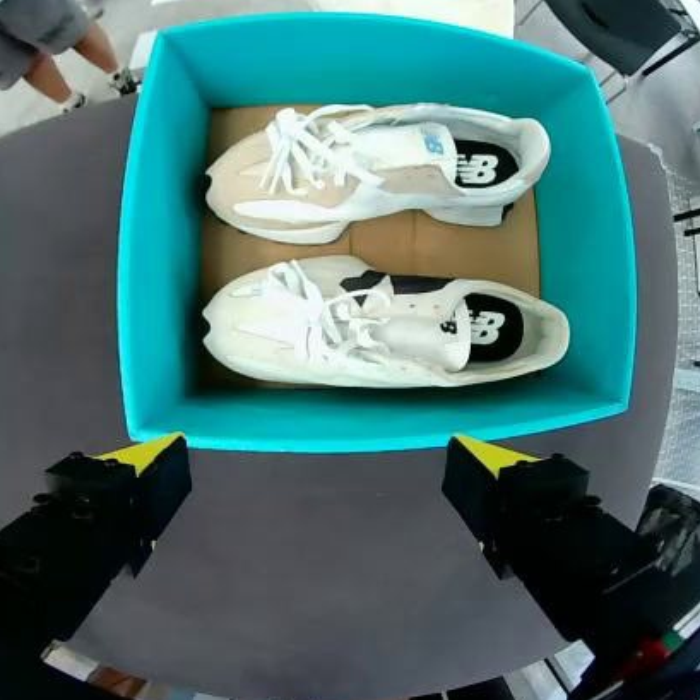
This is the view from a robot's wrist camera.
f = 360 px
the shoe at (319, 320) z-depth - 24 cm
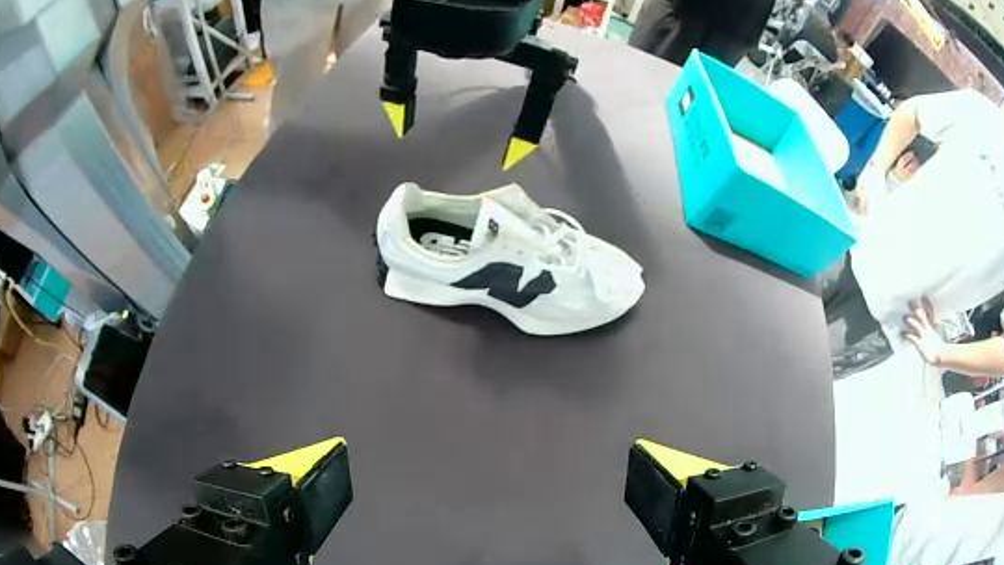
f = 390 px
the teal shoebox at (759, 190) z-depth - 43 cm
